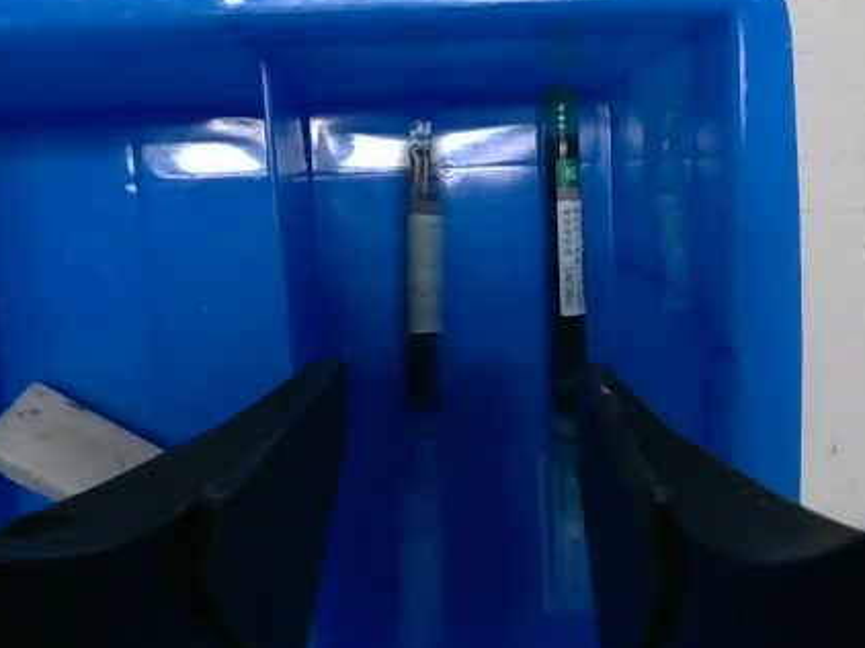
Input: By how much, and which way, is the beige eraser located at column 62, row 435 off to the side of the gripper? Roughly is fine.
Output: Left by 98 mm.
Input: Quick check: fingertips to the beige eraser located at column 62, row 435, along the approach axis, how far? Roughly is fine.
Output: 13 mm.
